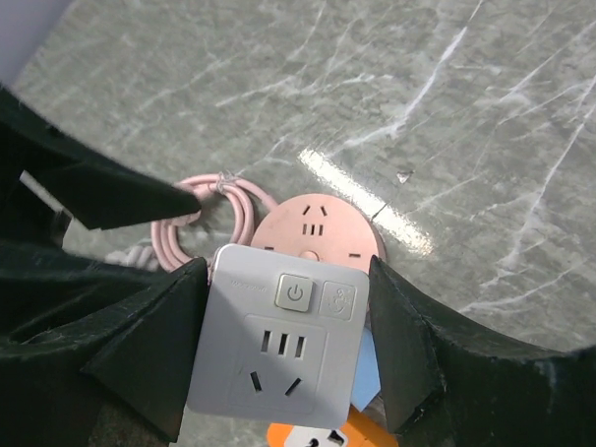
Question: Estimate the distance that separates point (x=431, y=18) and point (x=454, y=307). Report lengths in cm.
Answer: Approx. 23.0cm

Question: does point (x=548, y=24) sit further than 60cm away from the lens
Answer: No

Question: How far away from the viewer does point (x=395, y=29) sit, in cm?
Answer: Approx. 32.1cm

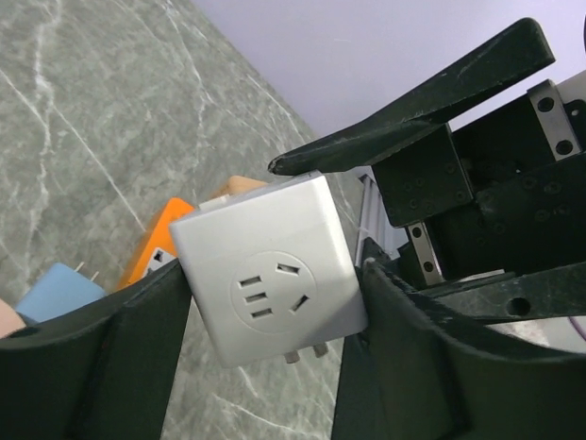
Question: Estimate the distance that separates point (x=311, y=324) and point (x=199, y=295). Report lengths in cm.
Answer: Approx. 4.1cm

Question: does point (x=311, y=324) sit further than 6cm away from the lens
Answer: Yes

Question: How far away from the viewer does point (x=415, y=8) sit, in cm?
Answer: Approx. 58.1cm

